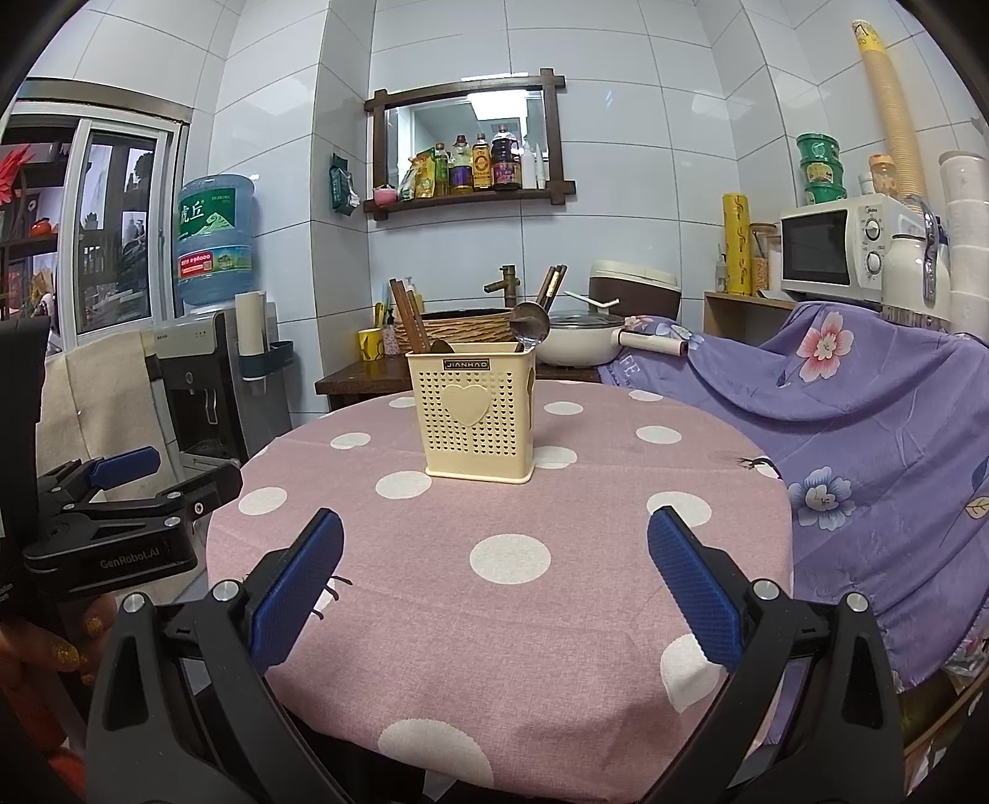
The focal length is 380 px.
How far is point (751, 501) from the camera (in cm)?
34.2
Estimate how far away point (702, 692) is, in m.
0.159
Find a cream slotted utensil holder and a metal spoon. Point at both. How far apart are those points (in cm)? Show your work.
Cream slotted utensil holder: pixel (475, 392), depth: about 41.9 cm
Metal spoon: pixel (526, 319), depth: about 40.7 cm
Offset across the image: about 9.7 cm
Depth offset = 41.9 - 40.7 = 1.2 cm
Distance = sqrt(offset across the image^2 + depth offset^2) = sqrt(9.7^2 + 1.2^2) = 9.8 cm
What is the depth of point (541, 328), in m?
0.405
